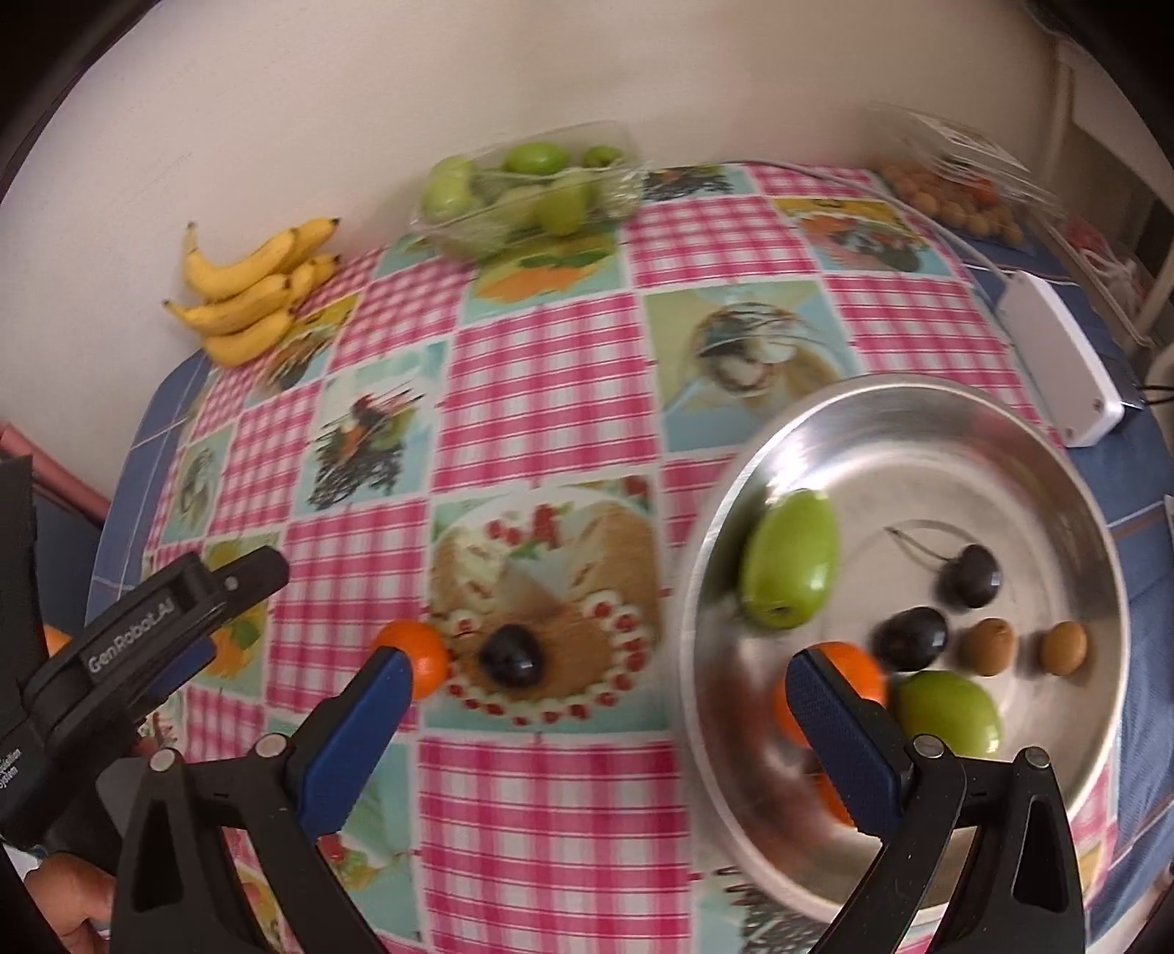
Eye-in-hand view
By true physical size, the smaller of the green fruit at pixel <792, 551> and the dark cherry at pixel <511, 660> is the dark cherry.
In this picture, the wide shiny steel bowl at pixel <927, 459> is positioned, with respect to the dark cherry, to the right.
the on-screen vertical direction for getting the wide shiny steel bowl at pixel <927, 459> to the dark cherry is down
